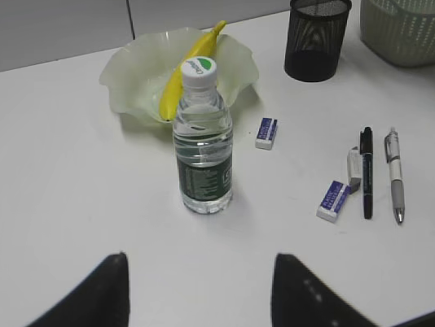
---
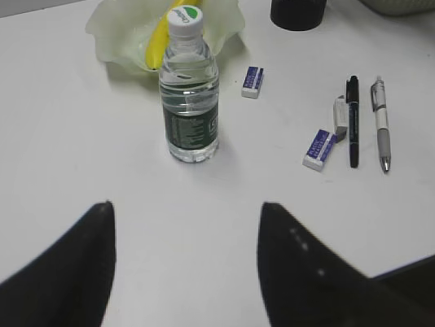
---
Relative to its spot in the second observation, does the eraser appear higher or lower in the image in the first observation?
Lower
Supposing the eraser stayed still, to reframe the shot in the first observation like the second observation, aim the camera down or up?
Down
